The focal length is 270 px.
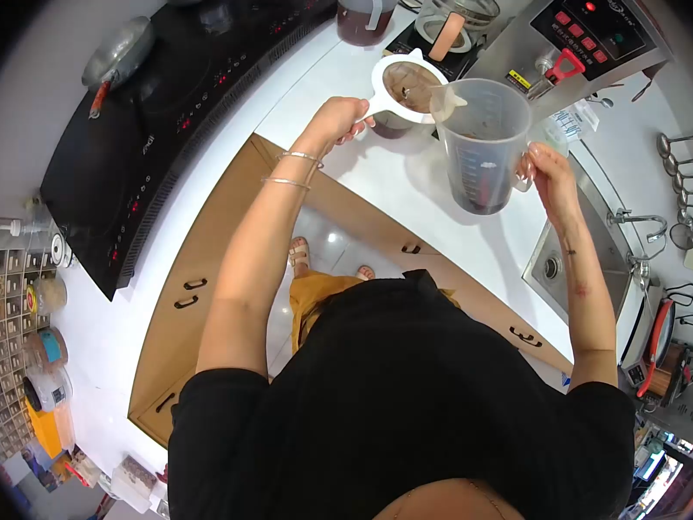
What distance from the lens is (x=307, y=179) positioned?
0.31 meters

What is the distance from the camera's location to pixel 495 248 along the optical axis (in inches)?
20.44

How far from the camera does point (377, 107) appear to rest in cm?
33.6

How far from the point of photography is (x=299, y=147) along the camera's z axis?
0.942ft

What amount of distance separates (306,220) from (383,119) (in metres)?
0.88

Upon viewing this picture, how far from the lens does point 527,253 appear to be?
526mm

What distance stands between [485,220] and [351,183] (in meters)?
0.30

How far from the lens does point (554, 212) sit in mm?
253

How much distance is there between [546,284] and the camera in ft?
2.45

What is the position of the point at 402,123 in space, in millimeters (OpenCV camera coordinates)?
(92, -233, 401)

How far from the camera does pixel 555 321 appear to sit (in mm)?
534

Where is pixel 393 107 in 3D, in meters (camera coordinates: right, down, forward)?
(0.066, -0.225, 0.339)

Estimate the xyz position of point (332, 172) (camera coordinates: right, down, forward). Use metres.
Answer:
(-0.027, -0.167, 0.490)

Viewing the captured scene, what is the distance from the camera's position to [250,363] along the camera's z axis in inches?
8.62
